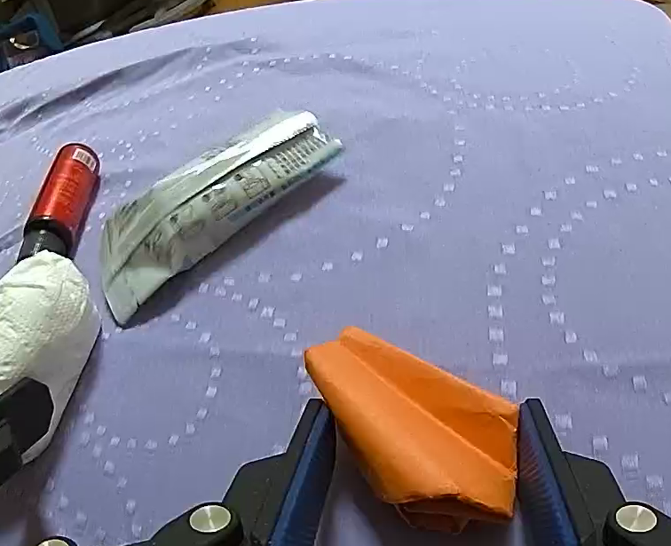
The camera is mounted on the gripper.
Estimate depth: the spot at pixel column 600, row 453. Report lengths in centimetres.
10.7
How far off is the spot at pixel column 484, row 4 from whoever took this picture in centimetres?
27.6
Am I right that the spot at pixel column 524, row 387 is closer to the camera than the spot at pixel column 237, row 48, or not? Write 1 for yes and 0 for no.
1
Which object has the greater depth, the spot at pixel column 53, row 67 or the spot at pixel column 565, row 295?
spot at pixel column 53, row 67
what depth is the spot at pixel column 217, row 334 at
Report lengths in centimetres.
16.2
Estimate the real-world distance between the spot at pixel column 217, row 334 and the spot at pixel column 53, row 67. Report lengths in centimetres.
35.9
